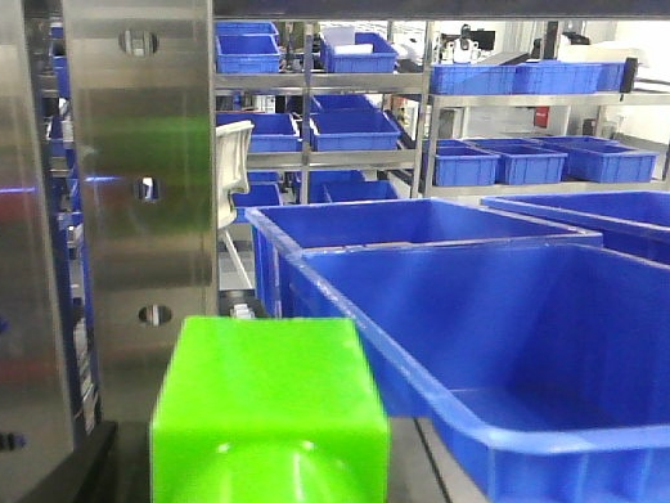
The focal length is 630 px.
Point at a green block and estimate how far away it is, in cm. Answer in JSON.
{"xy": [265, 386], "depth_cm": 9.5}
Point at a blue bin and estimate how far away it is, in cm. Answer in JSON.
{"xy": [553, 336], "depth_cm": 67.5}
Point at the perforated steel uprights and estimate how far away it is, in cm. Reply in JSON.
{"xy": [135, 192], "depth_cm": 22.8}
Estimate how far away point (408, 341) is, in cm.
65.8
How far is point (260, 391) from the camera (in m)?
0.094
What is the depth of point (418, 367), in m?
0.327
